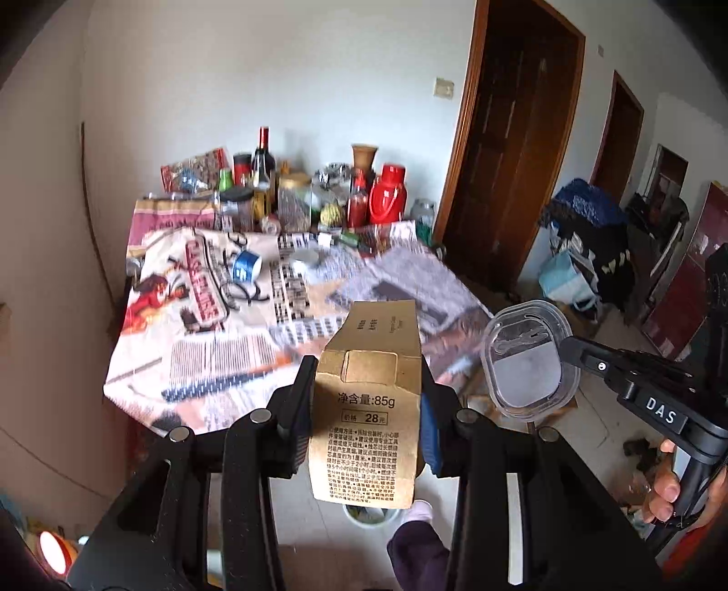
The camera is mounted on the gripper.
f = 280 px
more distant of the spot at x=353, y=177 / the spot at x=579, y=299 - the spot at x=579, y=299
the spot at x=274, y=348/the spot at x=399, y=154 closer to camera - the spot at x=274, y=348
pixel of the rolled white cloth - not found
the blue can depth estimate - 52.7 centimetres
